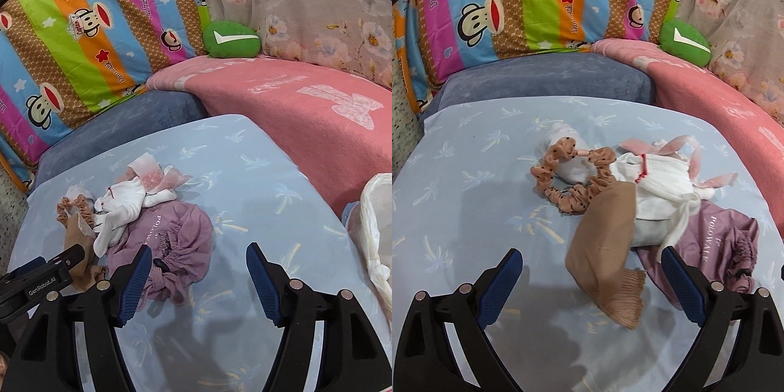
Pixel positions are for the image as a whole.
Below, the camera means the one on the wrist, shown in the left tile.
Depth estimate for the pouch at (174, 229), please. Roughly is fine.

18 cm

What distance is there between the spot at (228, 255) and the spot at (45, 254)? Roughly is fine.

32 cm

Using depth, how far is the pouch at (174, 229) from the pink blanket at (318, 120)? Roughly is fine.

34 cm

Camera distance of the spot at (263, 346)? Roughly is fine.

12 cm

what is distance of the pink blanket at (318, 120) to the camera
Roughly is fine.

29 cm

